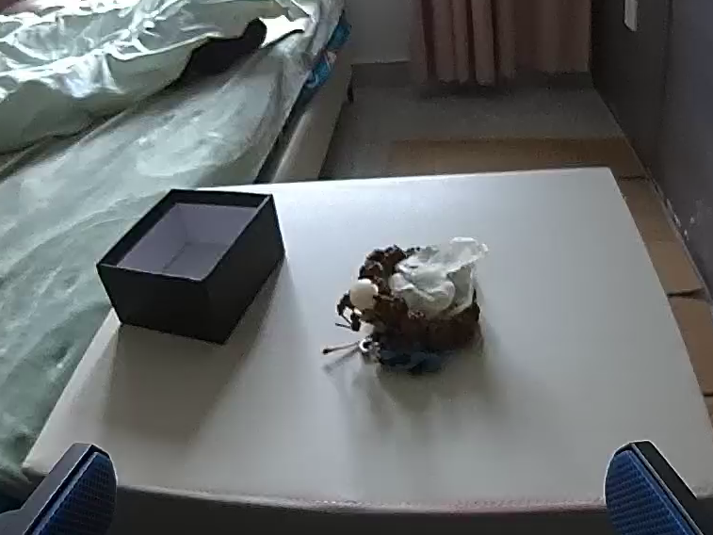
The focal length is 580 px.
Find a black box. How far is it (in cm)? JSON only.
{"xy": [164, 290], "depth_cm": 39.4}
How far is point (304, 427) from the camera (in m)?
0.341
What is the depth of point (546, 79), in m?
1.867
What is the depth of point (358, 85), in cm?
196.0
